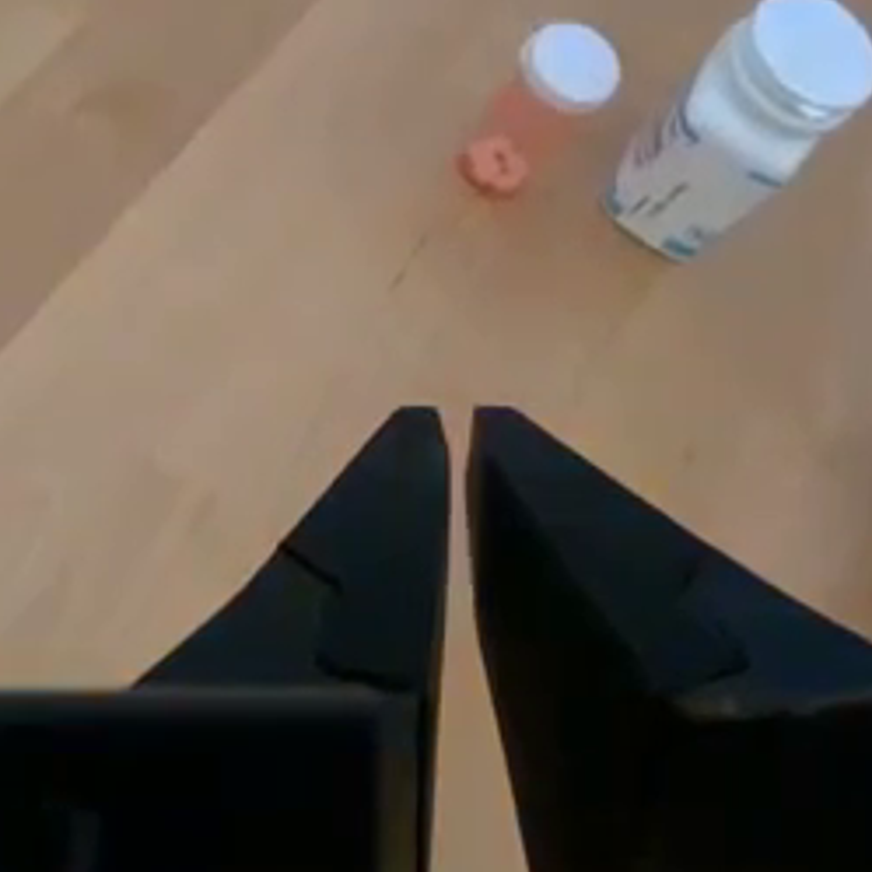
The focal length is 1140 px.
To carry something from the white bottle at (789, 75) over to the orange bottle at (562, 85), which direction in the camera image does the arm travel, left or right?
A) left
B) right
A)
If this photo were flipped left-to-right, on which side would the white bottle at (789, 75) appear, right or left?
A) left
B) right
A)
